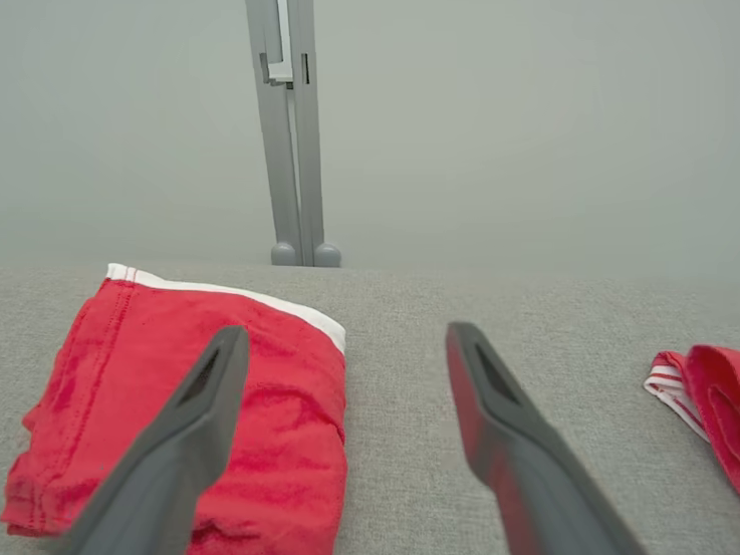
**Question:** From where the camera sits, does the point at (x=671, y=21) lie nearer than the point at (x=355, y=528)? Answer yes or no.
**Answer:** no

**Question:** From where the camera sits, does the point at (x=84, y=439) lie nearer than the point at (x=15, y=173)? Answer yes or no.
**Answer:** yes

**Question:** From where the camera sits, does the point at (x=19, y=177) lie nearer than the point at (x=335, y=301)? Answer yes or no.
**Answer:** no

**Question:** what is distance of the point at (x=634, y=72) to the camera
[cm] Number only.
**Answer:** 60.2

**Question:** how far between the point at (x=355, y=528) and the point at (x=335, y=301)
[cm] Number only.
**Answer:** 19.5

